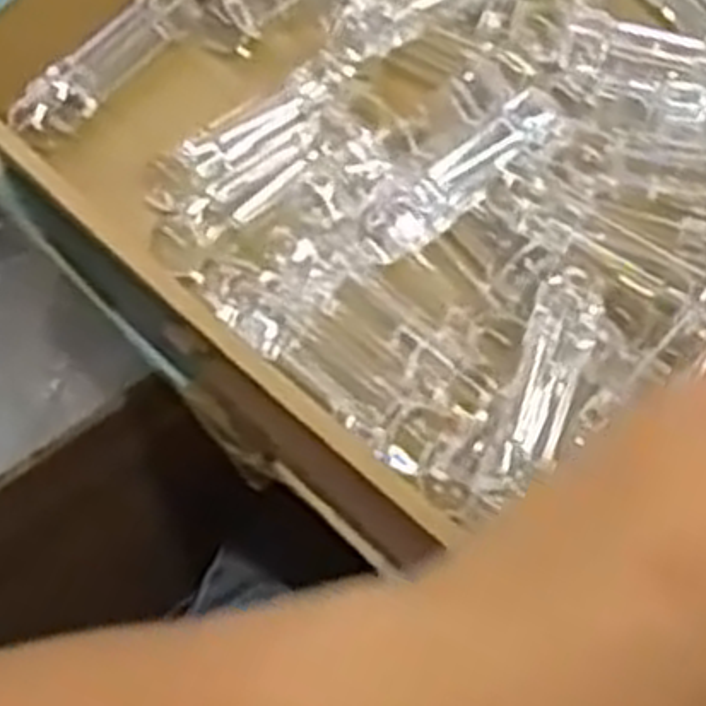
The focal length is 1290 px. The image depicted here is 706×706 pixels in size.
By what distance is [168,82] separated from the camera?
0.502 metres

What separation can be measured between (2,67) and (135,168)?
5.9 centimetres

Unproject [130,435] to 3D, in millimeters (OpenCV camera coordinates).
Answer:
(-95, 34, 584)

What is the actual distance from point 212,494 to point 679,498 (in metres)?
0.404

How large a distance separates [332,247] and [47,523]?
0.772 ft

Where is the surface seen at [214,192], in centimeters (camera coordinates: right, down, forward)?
(-4.9, -5.8, 47.1)

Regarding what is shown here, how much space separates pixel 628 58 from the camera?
0.459m

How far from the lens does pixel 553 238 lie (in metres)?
0.422

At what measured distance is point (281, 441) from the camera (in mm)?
446

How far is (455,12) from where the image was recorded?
0.476 metres

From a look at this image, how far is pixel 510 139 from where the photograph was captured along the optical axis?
0.435 meters

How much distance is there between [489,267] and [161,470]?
24.2 centimetres

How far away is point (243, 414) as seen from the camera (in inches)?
17.90

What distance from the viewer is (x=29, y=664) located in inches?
13.79

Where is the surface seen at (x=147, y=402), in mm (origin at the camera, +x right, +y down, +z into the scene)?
(-86, 20, 573)

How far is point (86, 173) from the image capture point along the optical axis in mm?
487

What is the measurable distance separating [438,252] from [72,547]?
0.271 m
